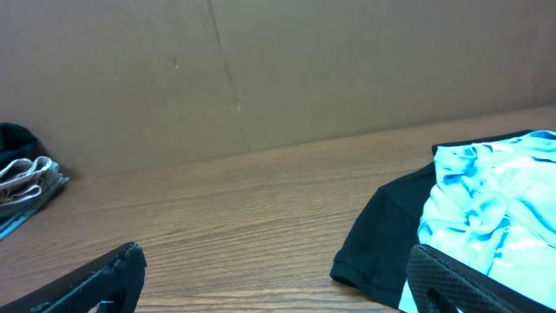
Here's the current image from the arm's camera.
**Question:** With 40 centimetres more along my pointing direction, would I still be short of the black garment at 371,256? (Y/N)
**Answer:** N

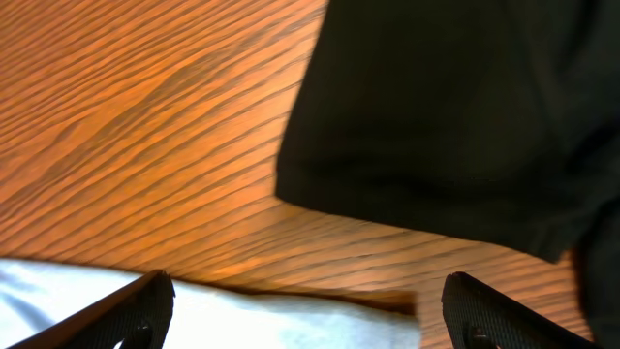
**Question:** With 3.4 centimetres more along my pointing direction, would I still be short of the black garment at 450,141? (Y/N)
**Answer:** Y

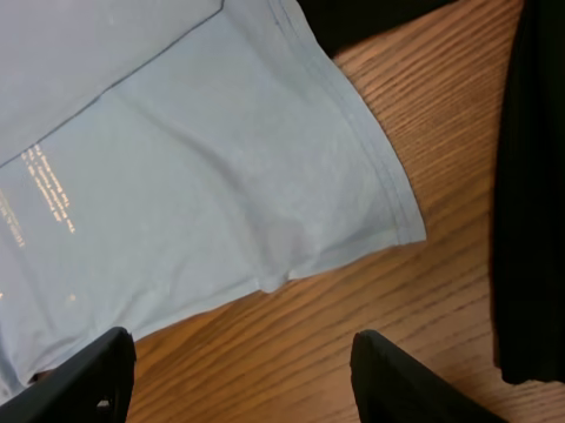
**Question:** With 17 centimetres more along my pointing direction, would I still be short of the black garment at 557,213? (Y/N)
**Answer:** N

